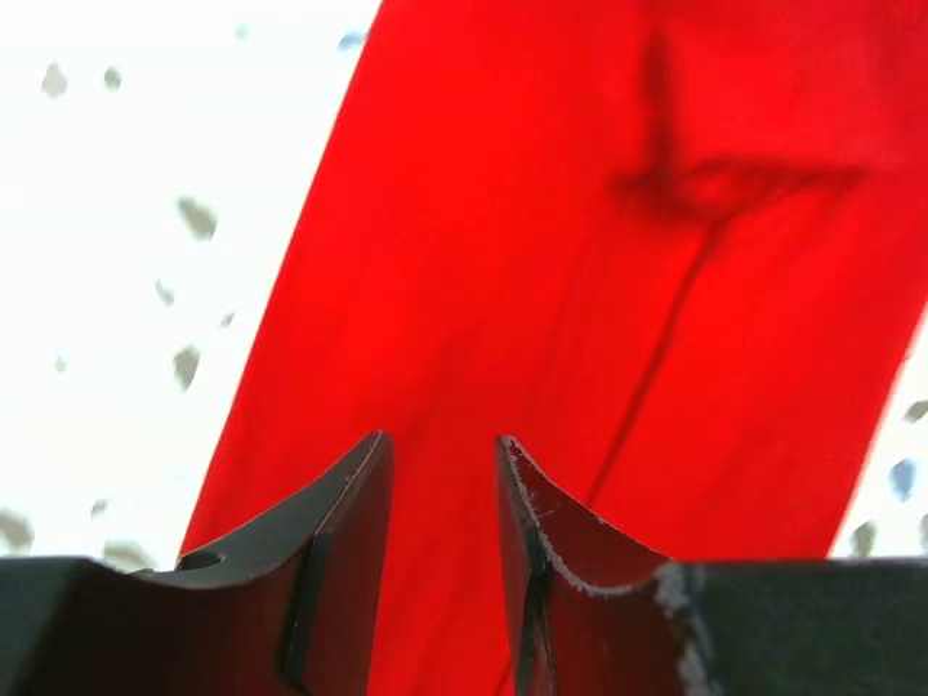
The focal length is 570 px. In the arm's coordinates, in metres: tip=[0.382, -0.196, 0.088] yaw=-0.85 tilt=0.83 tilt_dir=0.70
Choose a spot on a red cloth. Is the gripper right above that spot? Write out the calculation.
Red cloth: pixel (614, 232)
Going straight down, the gripper lands at: (445, 412)
Offset right in the image ≈ 0.066 m
Offset up in the image ≈ 0.070 m
Image right, in the arm's axes = (cos(yaw), sin(yaw)) = (cos(-0.85), sin(-0.85)) = (0.660, -0.751)
Image up, in the arm's axes = (-sin(yaw), cos(yaw)) = (0.751, 0.660)
Move = offset right × image right + offset up × image up = 0.066 × (0.660, -0.751) + 0.070 × (0.751, 0.660) = (0.096, -0.003) m
New position = tip + move = (0.382, -0.196) + (0.096, -0.003) = (0.478, -0.199) m
Distance to move = √(0.096² + (-0.003)²) = 0.096 m
Lined up (within 0.02 m)? 0.096 ≥ 0.02, so no
